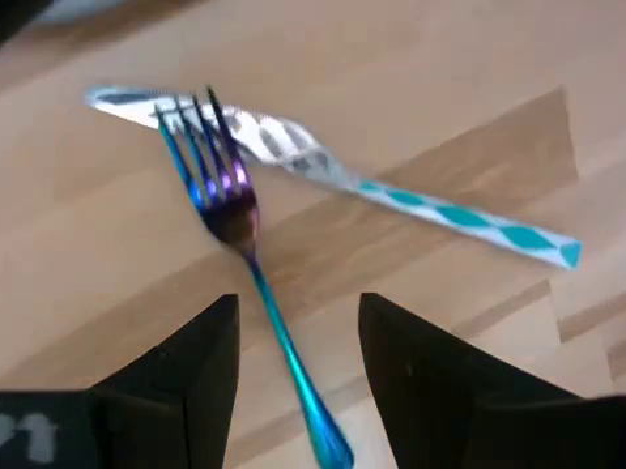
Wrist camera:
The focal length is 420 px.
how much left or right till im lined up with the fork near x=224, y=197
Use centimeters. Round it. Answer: 3 left
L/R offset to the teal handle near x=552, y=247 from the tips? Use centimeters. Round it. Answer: 12 right
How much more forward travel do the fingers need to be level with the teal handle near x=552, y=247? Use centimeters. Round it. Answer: 9
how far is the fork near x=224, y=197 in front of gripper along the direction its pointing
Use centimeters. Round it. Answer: 7
